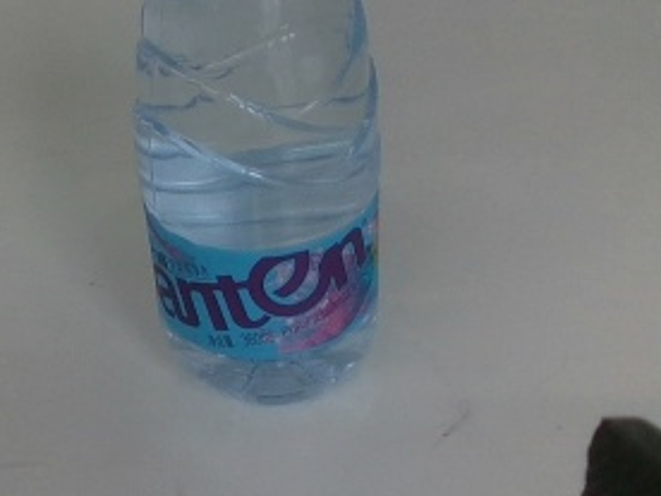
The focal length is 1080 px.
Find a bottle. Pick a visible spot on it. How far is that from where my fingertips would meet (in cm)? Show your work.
Where the fingertips would meet: pixel (280, 489), depth ≈ 11.9 cm
Bottle: pixel (255, 104), depth ≈ 25.9 cm
Ahead = object depth - fingertip depth = 25.9 - 11.9 = 14.0 cm
Right of the fingertips ≈ 0.2 cm
Down from the fingertips ≈ -5.5 cm
Straight-line distance = √(ahead² + right² + down²) = √(14.0² + 0.2² + (-5.5)²) = 15.0 cm
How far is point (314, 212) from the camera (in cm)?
27.5
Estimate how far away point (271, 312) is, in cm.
28.9
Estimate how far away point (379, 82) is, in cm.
46.8
